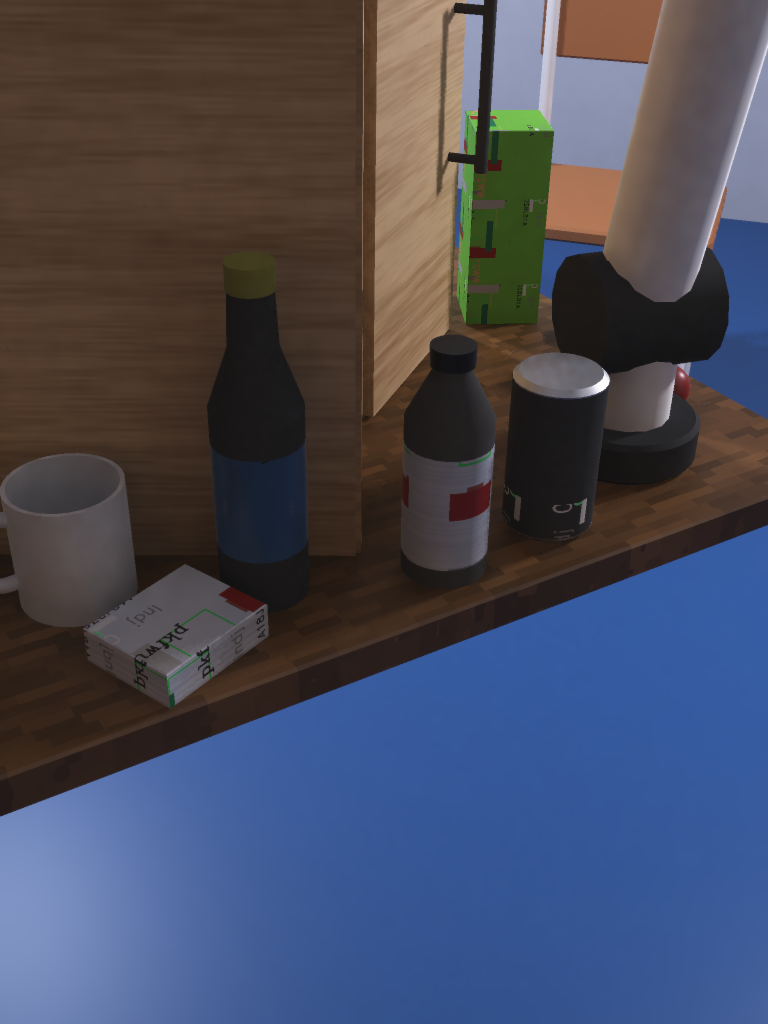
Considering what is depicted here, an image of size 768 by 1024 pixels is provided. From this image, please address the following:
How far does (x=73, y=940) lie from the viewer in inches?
58.34

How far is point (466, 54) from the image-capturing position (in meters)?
3.77

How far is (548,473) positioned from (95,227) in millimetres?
339

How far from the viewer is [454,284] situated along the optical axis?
1.27m

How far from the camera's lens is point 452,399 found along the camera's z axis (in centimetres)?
75.0

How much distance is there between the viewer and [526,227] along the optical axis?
1.13 metres

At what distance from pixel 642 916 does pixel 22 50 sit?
4.162ft

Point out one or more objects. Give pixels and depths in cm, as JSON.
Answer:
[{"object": "bottle", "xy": [258, 445], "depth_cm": 72.1}]

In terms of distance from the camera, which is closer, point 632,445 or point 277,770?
point 632,445

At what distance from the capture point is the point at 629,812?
5.485 feet

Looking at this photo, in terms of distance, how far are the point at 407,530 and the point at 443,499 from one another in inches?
1.70

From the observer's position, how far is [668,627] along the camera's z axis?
2.02 m

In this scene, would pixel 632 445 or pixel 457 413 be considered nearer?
pixel 457 413

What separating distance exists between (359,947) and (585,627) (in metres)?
0.74

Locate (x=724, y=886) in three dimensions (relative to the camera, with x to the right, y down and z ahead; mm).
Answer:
(444, 488, 1566)

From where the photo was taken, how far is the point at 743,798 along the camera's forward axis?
1.70m

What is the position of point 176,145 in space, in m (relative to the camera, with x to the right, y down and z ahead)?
(-0.119, -0.210, 0.690)

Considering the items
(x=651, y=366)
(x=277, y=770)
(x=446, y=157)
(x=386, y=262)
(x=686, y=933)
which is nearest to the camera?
(x=651, y=366)
